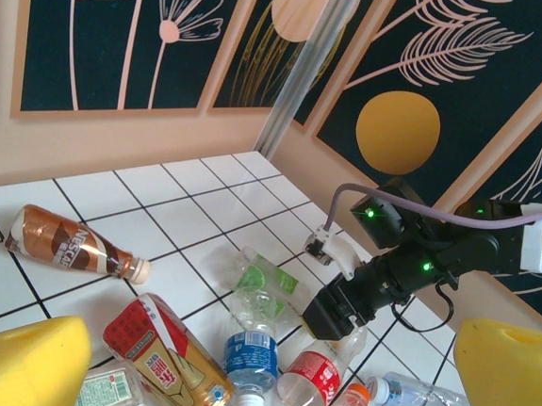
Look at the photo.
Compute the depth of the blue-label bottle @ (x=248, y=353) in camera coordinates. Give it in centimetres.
41.6 cm
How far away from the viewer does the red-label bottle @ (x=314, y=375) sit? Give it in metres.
0.430 m
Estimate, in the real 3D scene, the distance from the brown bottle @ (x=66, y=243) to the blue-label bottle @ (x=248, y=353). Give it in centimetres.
24.4 cm
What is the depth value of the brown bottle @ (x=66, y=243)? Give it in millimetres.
426 mm
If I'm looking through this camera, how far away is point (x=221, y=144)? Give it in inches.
33.6 in
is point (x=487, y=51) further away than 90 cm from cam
no
